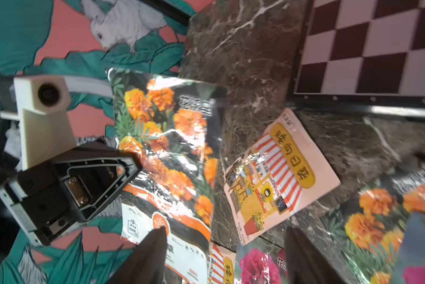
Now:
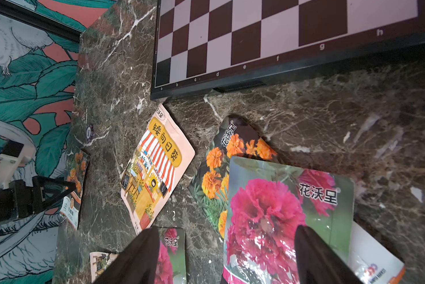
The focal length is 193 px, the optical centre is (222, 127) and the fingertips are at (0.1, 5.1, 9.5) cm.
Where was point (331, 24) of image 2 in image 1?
out of view
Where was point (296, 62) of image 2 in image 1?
out of view
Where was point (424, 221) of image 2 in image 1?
out of view
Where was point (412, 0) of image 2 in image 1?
out of view
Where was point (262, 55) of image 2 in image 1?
out of view
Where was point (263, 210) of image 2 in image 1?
out of view
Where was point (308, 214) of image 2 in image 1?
out of view
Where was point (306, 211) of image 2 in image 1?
out of view
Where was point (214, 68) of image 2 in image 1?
[416, 92]
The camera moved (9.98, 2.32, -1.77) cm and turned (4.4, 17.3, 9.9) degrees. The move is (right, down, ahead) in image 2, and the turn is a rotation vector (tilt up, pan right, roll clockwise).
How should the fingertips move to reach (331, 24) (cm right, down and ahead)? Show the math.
In image 1: out of view, so can't triangulate
Depth ≈ 13.4 cm
Right of the camera ≈ 7.5 cm
Down from the camera ≈ -6.7 cm
Offset = (right, down, depth) - fingertips = (7.5, -6.7, 13.4) - (0.1, 5.1, 9.5) = (7.4, -11.8, 3.9) cm
Would closing now pinch that exact spot? no
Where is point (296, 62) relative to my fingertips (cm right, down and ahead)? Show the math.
In image 1: out of view, so can't triangulate
Depth ≈ 14.7 cm
Right of the camera ≈ 5.6 cm
Down from the camera ≈ -4.6 cm
Offset = (right, down, depth) - fingertips = (5.6, -4.6, 14.7) - (0.1, 5.1, 9.5) = (5.5, -9.7, 5.2) cm
Would closing now pinch that exact spot? no
